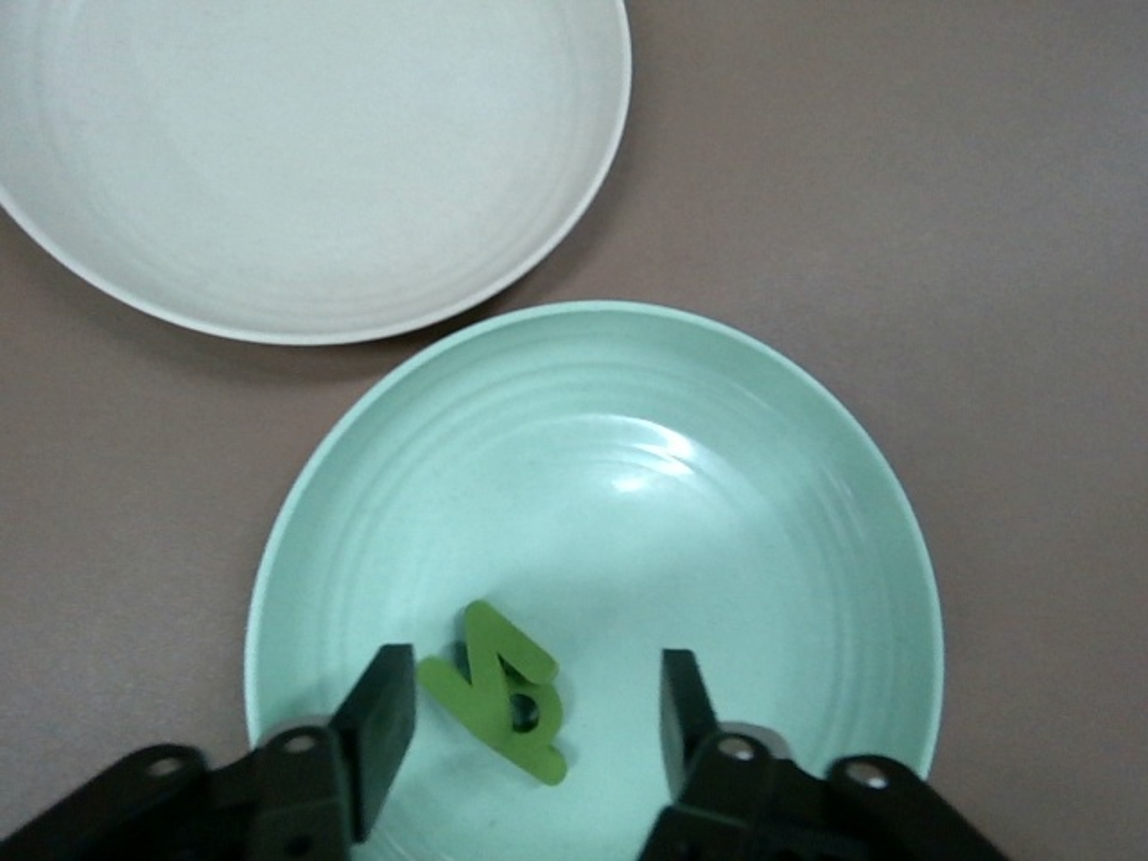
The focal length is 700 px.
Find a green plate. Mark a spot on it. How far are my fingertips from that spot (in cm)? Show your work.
Where the fingertips would meet: at (536, 701), depth: about 16.4 cm
Green plate: at (616, 470), depth: about 22.3 cm
Forward = object depth - fingertip depth = 22.3 - 16.4 = 5.9 cm
Right of the fingertips: about 2.2 cm
Down from the fingertips: about -5.2 cm
Total distance = sqrt(forward^2 + right^2 + down^2) = sqrt(5.9^2 + 2.2^2 + (-5.2)^2) = 8.2 cm
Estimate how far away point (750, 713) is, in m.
0.218
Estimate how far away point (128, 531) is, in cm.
20.3
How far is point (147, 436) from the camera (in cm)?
20.8
